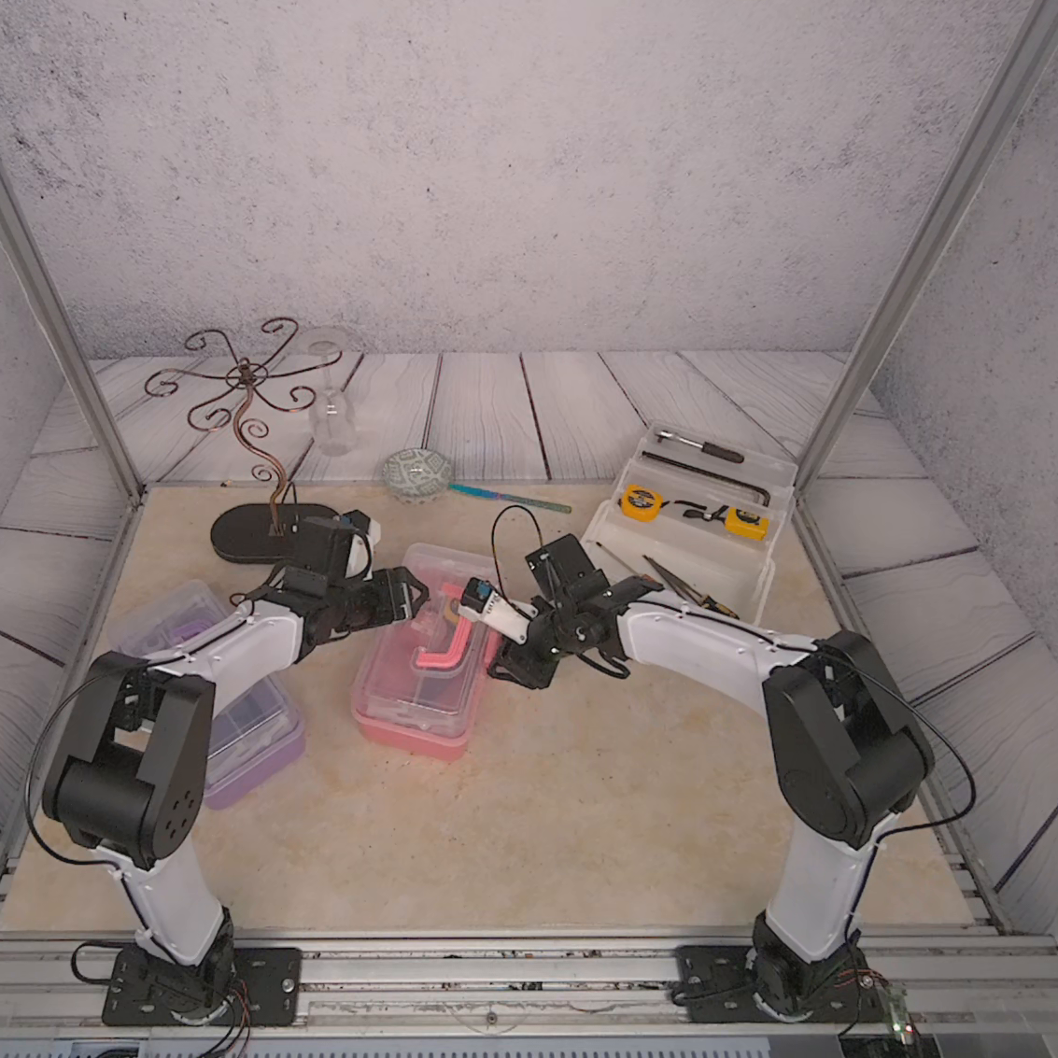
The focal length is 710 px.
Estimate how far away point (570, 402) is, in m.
1.15
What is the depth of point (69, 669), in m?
1.06
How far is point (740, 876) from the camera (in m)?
0.82
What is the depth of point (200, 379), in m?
0.93
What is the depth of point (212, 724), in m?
0.51
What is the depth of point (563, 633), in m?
0.75
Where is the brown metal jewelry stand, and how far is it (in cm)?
(272, 529), 114.4 cm
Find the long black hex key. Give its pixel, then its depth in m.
(766, 494), 1.060 m
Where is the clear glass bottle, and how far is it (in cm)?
(333, 420), 106.4 cm
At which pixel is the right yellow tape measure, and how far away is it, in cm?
(758, 530), 103.5 cm
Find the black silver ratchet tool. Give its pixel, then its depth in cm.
(661, 434), 114.0 cm
